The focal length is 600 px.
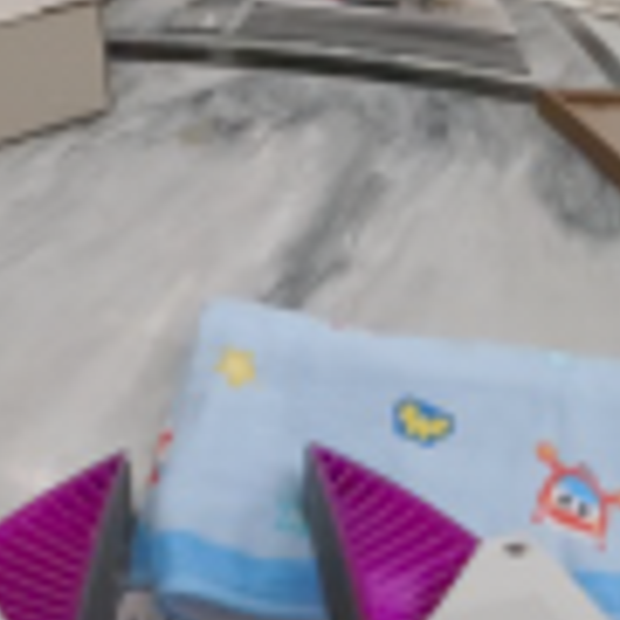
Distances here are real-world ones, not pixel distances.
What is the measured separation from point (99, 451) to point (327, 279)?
136 millimetres

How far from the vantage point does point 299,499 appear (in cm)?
18.5

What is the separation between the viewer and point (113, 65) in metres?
0.460

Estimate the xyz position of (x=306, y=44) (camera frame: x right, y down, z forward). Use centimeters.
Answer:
(0.3, -23.4, 50.1)

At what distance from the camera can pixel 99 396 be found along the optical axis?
230 mm

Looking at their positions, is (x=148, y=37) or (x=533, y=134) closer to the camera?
(x=533, y=134)

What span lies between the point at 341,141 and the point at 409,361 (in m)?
0.204

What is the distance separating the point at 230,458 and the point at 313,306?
0.340 feet

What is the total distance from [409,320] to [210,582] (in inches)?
6.16

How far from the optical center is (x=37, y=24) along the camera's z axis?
319 millimetres

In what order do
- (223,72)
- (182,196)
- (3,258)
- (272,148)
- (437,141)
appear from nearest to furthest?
1. (3,258)
2. (182,196)
3. (272,148)
4. (437,141)
5. (223,72)

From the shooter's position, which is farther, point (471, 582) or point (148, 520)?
point (148, 520)

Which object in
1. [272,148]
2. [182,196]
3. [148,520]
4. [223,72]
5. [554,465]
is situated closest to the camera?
[148,520]

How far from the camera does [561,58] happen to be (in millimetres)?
559

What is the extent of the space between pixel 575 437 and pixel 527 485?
0.031 m

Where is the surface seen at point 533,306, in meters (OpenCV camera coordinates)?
(0.113, 0.001, 0.289)

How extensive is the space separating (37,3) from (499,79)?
383mm

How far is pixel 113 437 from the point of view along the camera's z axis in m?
0.217

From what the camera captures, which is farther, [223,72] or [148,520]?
[223,72]

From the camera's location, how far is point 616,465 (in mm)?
205

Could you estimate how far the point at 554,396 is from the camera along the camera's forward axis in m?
0.226

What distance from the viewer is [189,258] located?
29.4cm

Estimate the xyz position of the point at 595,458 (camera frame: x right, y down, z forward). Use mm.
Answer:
(111, 59, 207)
